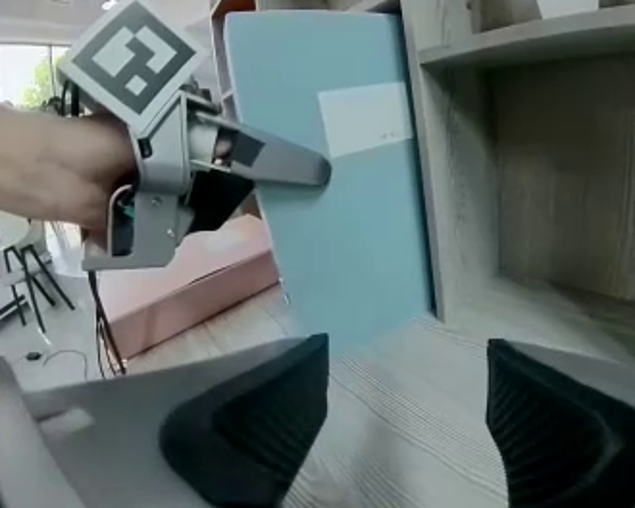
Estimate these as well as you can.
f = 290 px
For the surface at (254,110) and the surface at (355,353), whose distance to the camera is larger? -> the surface at (355,353)
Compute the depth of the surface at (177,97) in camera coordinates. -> ~0.151 m
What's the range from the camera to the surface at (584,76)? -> ~0.164 m
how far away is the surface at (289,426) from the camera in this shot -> ~0.085 m
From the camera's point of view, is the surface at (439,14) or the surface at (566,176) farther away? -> the surface at (566,176)
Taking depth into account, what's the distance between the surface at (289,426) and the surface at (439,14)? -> ~0.302 m
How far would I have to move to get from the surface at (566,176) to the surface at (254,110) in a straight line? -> ~0.308 m
